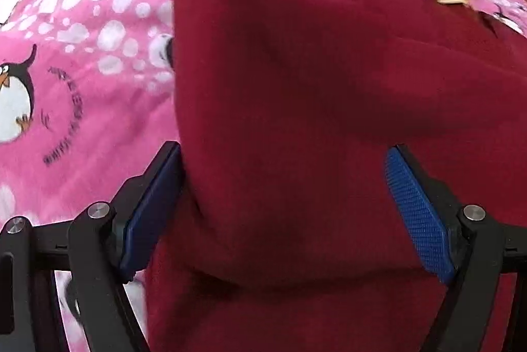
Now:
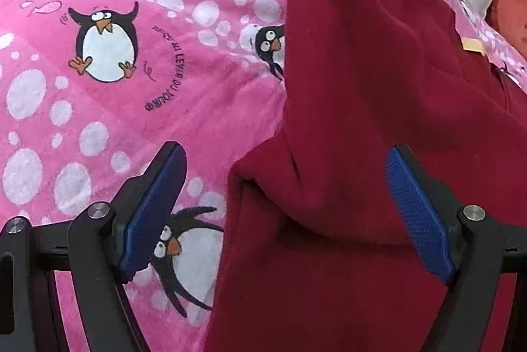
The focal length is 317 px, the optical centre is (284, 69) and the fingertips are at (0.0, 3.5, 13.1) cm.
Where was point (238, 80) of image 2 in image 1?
[146, 107]
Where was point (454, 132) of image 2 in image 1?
[435, 114]
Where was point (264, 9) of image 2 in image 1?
[169, 14]
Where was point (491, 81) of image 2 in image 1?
[481, 35]
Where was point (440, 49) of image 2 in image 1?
[405, 10]
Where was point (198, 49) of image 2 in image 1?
[97, 82]
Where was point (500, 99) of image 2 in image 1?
[493, 56]
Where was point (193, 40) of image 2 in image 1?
[92, 72]
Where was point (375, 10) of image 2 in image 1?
out of view
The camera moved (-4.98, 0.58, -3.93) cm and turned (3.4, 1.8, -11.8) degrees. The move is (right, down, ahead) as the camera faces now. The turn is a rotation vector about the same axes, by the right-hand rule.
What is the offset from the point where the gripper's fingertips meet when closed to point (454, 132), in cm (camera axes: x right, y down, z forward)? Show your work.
In image 1: (435, 114)
Lens distortion: too large to triangulate
Depth by eye ≈ 19.3 cm
Right of the camera ≈ 11.7 cm
Down from the camera ≈ 4.3 cm
Offset = (right, down, depth) - fingertips = (11.7, 4.3, 19.3) - (0.0, 3.5, 13.1) = (11.7, 0.8, 6.2) cm
Between the fingers? no
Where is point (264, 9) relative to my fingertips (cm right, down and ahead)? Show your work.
In image 1: (169, 14)
Lens distortion: small
With the camera's turn undone = (169, 14) rotated by (-3.4, -1.8, 11.8) degrees = (171, 9)
Shift in x = 171 - 264 = -93 px
Pixels from centre = 171 - 284 = -113 px
Depth = (focal length * move right - pixels from centre * move ahead) / shift = (317 * (-4.98) - (-113) * (-3.93)) / (-93) = (-1578.66 - 444.09) / (-93) = -2022.75 / (-93) = 21.8 cm
Right of the camera = (x - centre x) * depth / focal length = (264 - 284) * 21.8 / 317 = -1.4 cm
Down from the camera = (y - centre y) * depth / focal length = (9 - 69) * 21.8 / 317 = -4.1 cm
Offset = (right, down, depth) - fingertips = (-1.4, -4.1, 21.8) - (0.0, 3.5, 13.1) = (-1.4, -7.6, 8.7) cm
Between the fingers? no
